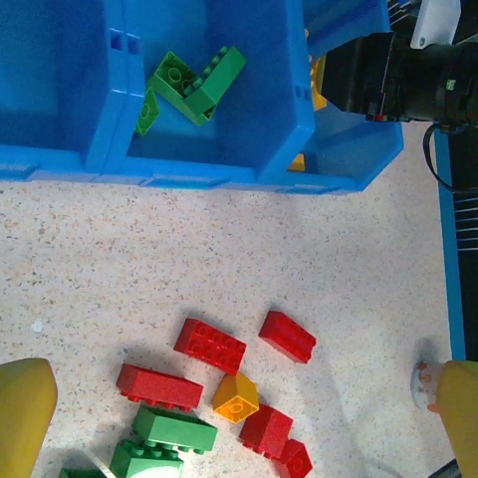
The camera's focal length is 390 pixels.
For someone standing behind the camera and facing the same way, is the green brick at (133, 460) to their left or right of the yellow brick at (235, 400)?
Left
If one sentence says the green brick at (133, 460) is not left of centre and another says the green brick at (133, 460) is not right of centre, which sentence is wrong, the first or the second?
The first
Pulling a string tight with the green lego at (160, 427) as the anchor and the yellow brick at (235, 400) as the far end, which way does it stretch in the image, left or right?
Right
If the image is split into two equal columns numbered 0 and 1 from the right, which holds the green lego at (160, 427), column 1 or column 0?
Column 1
